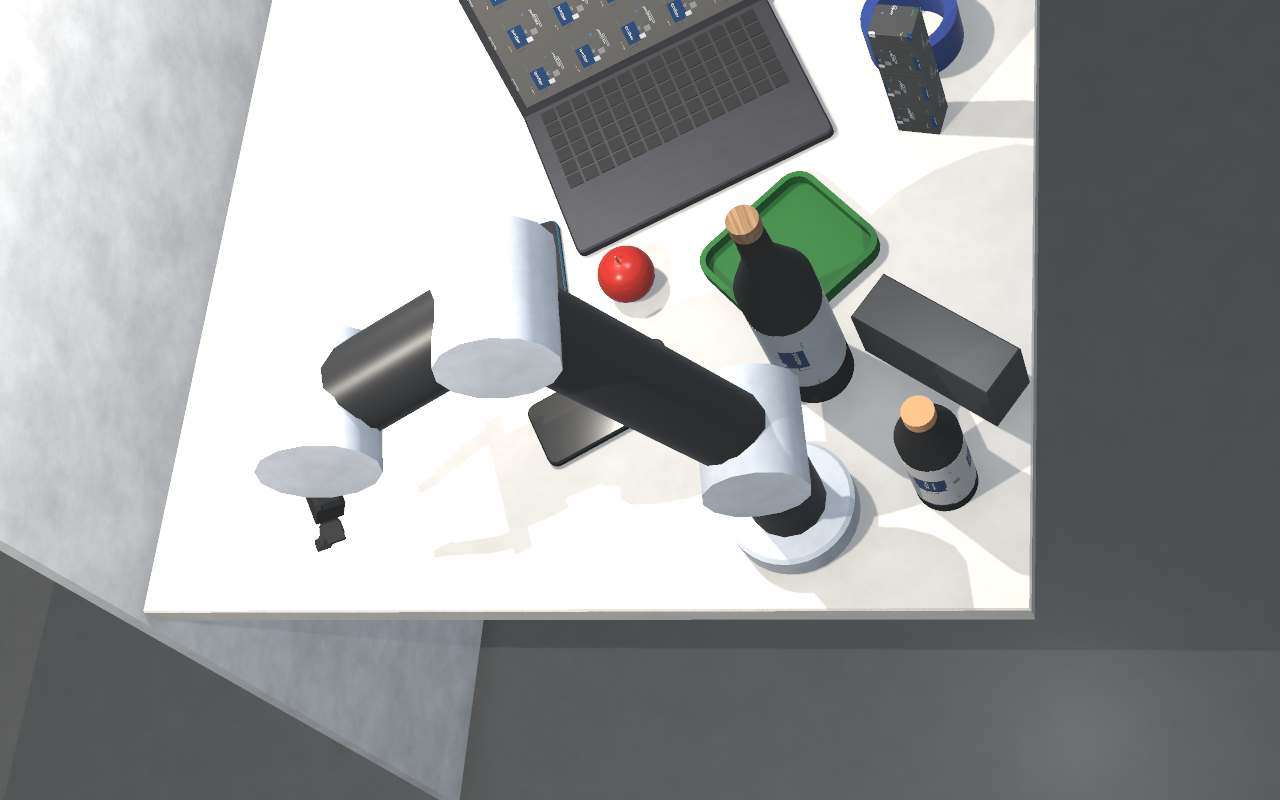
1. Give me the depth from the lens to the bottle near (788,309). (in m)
1.66
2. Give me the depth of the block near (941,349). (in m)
1.72
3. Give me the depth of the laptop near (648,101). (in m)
2.02
